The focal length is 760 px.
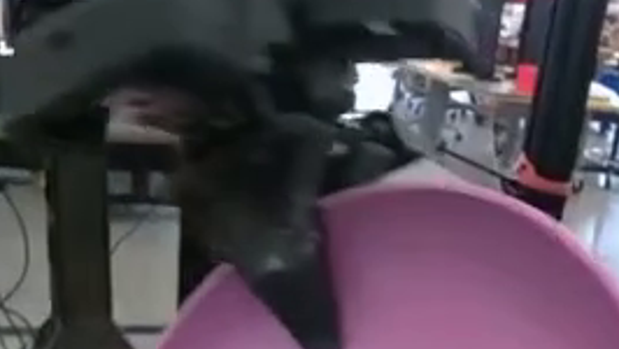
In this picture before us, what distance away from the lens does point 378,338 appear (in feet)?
0.787

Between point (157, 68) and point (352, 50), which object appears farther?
point (352, 50)

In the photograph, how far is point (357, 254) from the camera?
24.5 cm

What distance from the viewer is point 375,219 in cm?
24.2

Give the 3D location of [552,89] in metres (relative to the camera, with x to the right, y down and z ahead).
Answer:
(0.190, -0.066, 0.587)

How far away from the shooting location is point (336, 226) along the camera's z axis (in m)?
0.247

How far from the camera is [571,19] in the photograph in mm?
571

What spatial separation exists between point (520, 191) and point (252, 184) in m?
0.409

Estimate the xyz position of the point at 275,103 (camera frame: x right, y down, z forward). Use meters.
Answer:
(-0.010, -0.022, 0.247)

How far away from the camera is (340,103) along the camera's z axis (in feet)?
0.921

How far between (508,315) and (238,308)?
98 mm

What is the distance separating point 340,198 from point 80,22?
0.094m

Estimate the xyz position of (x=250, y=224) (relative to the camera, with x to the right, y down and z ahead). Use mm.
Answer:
(-19, 17, 248)

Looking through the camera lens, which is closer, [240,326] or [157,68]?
[157,68]

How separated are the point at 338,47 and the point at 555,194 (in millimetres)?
383

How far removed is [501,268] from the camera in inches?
8.63

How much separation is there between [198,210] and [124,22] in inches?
3.10

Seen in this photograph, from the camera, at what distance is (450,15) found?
249 mm

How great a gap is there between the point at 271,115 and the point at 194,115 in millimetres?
27

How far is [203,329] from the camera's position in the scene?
26.9cm
